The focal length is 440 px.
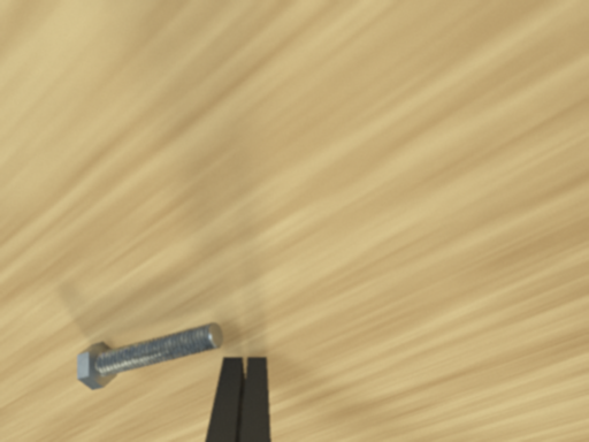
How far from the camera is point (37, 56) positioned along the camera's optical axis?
0.211 ft

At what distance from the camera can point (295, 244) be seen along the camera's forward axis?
0.087 m

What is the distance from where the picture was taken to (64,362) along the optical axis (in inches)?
4.52

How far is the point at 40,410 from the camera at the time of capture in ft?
0.431

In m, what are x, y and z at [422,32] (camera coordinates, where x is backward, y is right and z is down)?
(-0.061, 0.018, -0.026)

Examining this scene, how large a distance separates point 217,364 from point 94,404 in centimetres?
4.4

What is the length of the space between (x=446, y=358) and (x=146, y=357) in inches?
2.85

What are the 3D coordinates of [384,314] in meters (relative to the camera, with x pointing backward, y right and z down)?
(-0.101, 0.020, 0.021)

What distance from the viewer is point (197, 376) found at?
11.8 centimetres

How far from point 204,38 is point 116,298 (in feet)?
0.204

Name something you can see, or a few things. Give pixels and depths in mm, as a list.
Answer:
- bolt [143, 353]: 101 mm

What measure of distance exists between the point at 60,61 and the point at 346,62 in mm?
42

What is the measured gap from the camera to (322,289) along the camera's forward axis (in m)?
0.095

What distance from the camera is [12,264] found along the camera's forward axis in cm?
9.2

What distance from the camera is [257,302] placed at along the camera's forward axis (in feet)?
0.323
